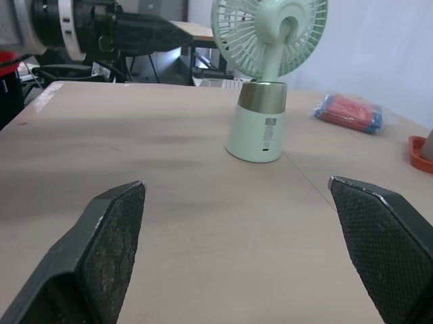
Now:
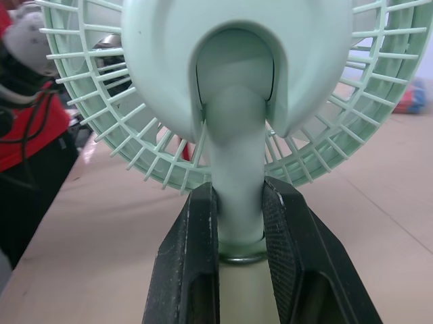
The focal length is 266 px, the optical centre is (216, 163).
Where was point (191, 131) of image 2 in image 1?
moved
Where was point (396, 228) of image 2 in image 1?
hidden
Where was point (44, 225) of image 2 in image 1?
out of view
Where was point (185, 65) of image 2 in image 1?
moved
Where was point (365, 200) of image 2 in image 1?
[320, 194]
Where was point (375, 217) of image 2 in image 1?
[326, 210]
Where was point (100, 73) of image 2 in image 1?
moved
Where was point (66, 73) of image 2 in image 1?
moved
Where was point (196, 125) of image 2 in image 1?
moved
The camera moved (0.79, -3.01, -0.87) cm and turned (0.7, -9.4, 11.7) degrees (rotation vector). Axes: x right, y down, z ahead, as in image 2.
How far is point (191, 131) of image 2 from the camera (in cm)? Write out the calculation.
Match in image 1: it moved, so can't triangulate
Depth ≈ 6.7 cm
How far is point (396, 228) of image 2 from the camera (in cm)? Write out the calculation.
Match in image 1: hidden, so can't triangulate
Depth ≈ 24.3 cm
